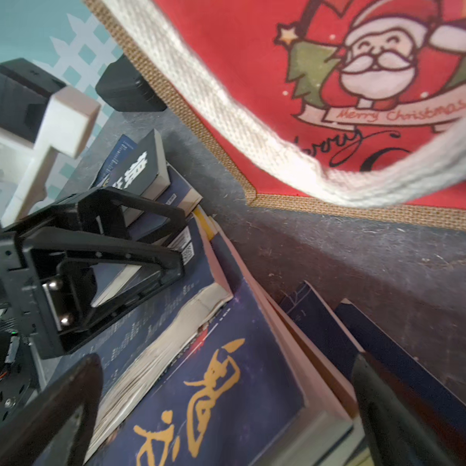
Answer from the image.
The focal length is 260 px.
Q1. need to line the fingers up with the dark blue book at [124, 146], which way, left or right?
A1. left

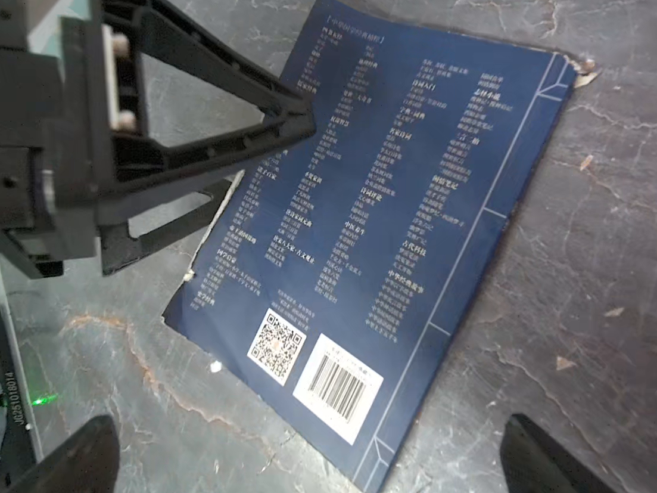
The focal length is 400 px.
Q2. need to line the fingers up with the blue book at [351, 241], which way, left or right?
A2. right

